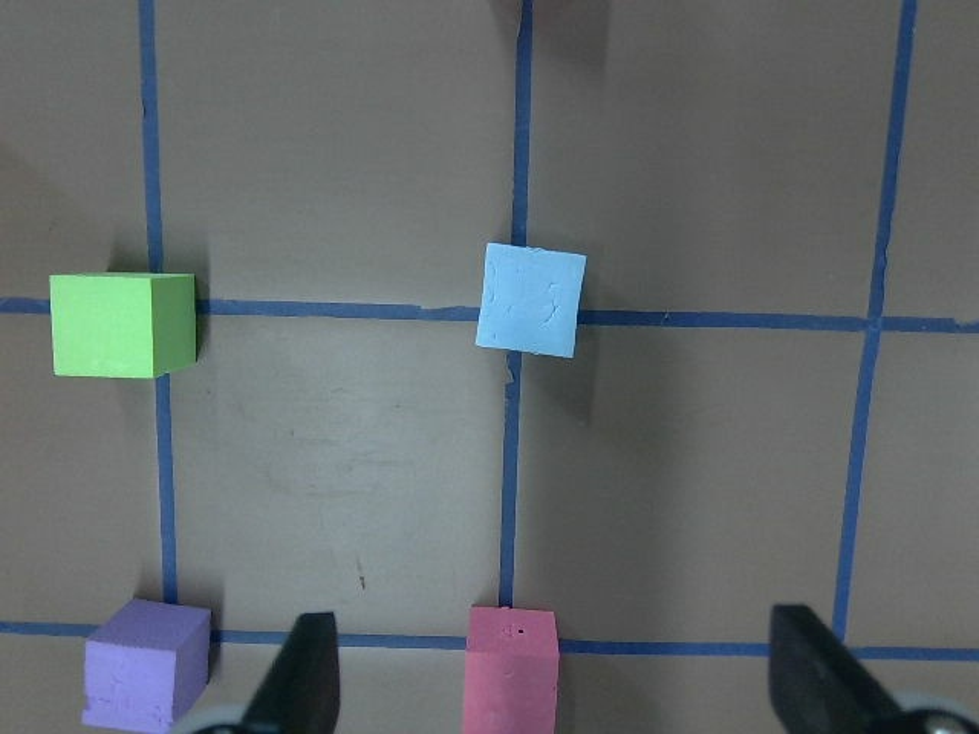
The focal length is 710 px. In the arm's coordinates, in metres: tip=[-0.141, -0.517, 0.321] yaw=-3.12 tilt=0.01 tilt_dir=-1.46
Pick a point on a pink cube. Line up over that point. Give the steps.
Pink cube: at (511, 646)
Where the gripper would land: (515, 403)
Gap right in the image ≈ -0.007 m
Gap up in the image ≈ -0.152 m
Image right, in the arm's axes = (cos(yaw), sin(yaw)) = (cos(-3.12), sin(-3.12)) = (-1.000, -0.022)
Image up, in the arm's axes = (-sin(yaw), cos(yaw)) = (0.022, -1.000)
Move = gap right × image right + gap up × image up = -0.007 × (-1.000, -0.022) + (-0.152) × (0.022, -1.000) = (0.004, 0.152) m
New position = tip + move = (-0.141, -0.517) + (0.004, 0.152) = (-0.137, -0.365) m
Length of the move = √(0.004² + 0.152²) = 0.152 m
Lined up before the move (within 0.02 m)? 0.152 ≥ 0.02, so no
